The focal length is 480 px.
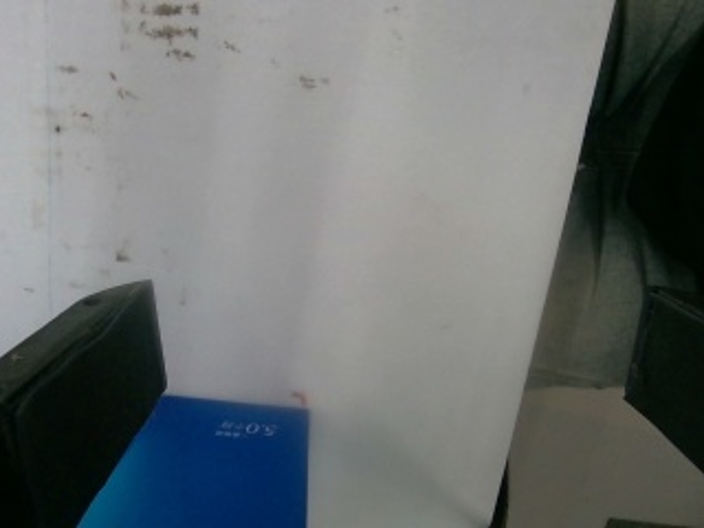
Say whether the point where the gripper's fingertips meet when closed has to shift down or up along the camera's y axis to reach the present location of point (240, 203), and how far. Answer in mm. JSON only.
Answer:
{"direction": "up", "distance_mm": 42}

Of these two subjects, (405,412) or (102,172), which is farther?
(405,412)

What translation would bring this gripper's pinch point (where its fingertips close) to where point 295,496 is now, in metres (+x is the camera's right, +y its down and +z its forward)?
(-0.035, 0.103, 0.112)

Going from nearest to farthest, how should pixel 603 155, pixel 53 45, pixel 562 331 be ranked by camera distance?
pixel 53 45 < pixel 562 331 < pixel 603 155

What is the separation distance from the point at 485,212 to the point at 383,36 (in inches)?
4.48

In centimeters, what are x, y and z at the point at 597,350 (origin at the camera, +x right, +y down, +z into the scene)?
(21.9, 7.8, 42.8)

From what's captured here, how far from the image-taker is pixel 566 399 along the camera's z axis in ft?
3.474

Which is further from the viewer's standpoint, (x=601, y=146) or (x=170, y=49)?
(x=601, y=146)

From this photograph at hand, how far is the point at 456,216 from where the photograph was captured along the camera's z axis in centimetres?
28.3

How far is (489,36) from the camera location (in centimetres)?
26.2

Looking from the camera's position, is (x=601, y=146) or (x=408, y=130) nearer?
(x=408, y=130)

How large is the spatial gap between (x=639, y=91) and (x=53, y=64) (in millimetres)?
437

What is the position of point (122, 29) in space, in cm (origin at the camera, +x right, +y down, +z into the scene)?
(-12.0, -12.2, 24.6)

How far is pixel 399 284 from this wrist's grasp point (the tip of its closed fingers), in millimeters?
177

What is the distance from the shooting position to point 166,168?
0.263m

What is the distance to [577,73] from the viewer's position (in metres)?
0.270

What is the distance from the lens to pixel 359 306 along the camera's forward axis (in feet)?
0.953

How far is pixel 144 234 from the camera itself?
270 millimetres

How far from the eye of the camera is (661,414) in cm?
8.5

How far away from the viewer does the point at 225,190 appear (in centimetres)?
26.8

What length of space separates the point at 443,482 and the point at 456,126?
0.233m

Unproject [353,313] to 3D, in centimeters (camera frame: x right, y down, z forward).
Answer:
(0.1, 3.0, 29.1)

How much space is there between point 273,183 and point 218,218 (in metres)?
0.037

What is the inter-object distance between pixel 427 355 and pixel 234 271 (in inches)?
5.12

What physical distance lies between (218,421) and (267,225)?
0.117m

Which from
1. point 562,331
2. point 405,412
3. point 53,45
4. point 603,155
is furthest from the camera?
point 603,155

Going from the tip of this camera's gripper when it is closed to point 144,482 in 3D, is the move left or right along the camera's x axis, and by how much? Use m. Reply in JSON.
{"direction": "left", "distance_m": 0.105}
